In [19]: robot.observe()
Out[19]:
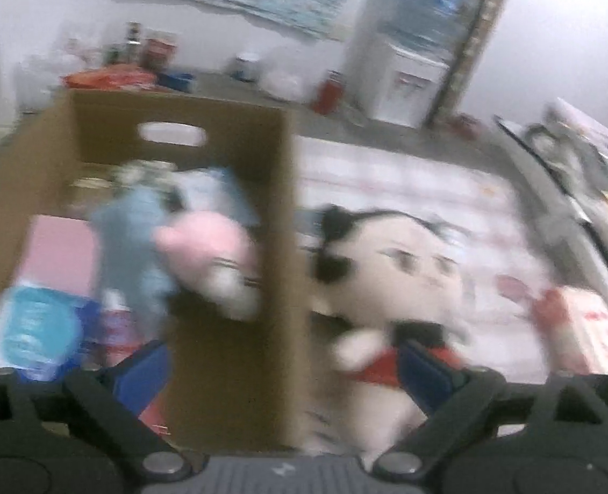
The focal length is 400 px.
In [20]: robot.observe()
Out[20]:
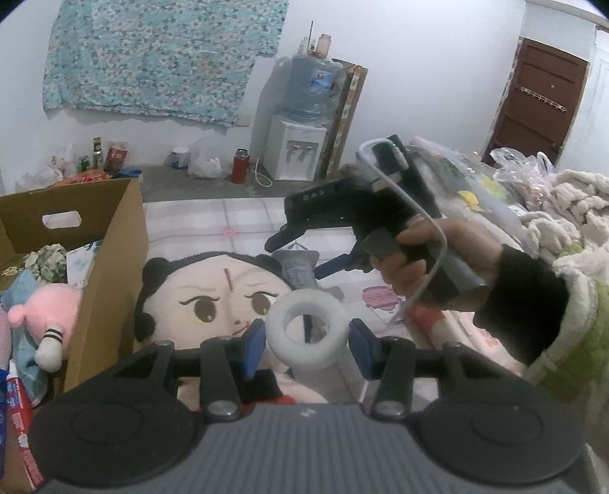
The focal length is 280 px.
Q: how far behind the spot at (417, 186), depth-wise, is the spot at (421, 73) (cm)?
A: ~140.8cm
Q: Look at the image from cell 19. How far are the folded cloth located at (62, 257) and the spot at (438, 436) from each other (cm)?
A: ~39.2cm
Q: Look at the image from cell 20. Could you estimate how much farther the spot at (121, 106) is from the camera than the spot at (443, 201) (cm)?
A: ~65.6cm
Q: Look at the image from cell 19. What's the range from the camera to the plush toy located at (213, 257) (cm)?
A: ~33.5cm
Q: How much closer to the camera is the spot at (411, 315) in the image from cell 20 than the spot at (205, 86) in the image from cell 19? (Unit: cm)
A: 117.9cm
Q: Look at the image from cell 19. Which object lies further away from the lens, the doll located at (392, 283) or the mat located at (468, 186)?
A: the mat
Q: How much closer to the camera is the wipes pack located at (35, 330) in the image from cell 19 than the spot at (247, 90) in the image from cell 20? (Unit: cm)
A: 117.1cm
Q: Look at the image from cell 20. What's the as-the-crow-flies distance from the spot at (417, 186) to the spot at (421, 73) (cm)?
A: ~206.9cm
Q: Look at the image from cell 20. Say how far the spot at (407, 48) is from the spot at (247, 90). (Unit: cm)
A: ~115.8cm
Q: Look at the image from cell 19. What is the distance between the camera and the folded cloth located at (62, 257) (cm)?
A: ~35.5cm
